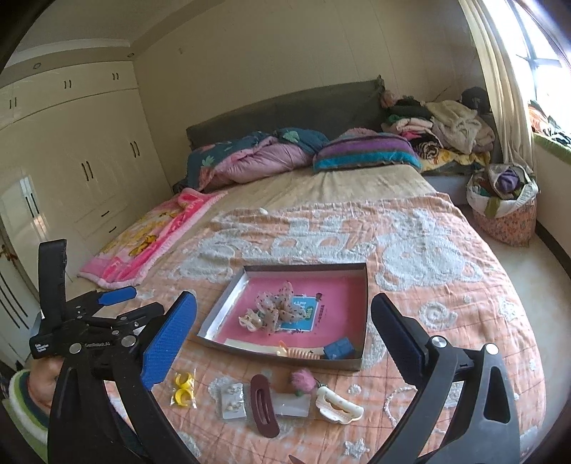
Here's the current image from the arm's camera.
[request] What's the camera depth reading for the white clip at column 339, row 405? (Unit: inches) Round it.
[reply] About 9in.
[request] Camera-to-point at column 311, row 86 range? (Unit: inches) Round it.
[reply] About 72in.
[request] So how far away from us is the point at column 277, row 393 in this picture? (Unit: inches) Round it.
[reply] About 11in.
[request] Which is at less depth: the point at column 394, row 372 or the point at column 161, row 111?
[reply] The point at column 394, row 372.
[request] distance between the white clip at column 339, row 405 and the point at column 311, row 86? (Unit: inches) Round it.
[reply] About 93in.
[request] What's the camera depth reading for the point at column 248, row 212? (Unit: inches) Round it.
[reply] About 36in.
